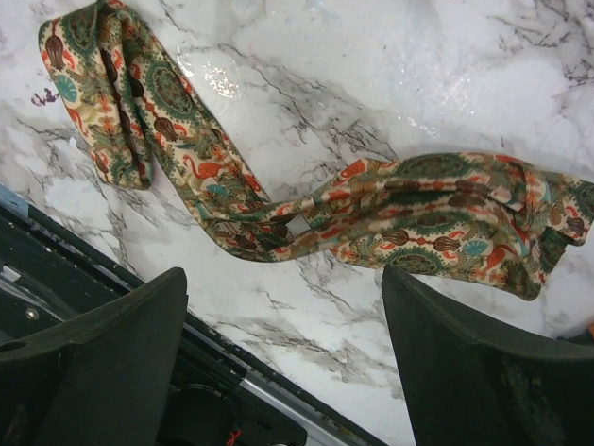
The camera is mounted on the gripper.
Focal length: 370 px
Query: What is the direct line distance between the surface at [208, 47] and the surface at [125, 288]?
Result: roughly 21.5 cm
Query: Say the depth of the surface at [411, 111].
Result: roughly 23.1 cm
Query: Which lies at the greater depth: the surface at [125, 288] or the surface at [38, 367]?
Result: the surface at [125, 288]
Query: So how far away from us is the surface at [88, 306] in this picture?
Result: roughly 33.8 cm
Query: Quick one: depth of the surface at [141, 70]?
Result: roughly 23.5 cm
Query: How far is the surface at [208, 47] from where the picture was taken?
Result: roughly 23.4 cm
